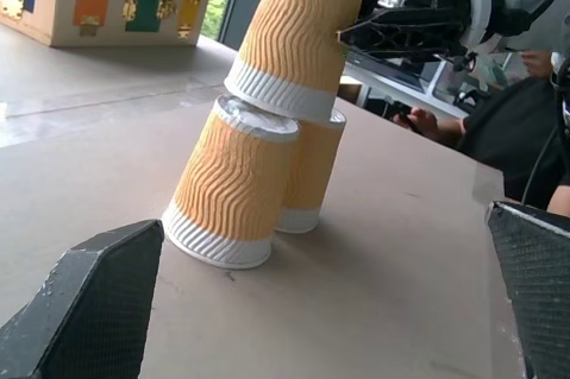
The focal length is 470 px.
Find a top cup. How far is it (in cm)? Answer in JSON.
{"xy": [287, 70], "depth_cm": 28.5}
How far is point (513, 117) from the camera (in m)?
1.019
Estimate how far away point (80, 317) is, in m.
0.065
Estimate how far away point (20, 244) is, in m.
0.244
